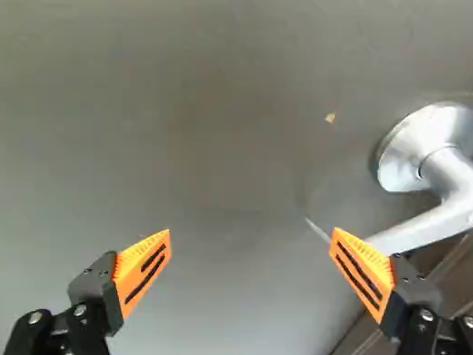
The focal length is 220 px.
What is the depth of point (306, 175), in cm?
20.1
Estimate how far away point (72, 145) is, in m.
0.169
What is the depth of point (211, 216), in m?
0.225
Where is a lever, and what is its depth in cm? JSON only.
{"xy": [441, 222], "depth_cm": 14.1}
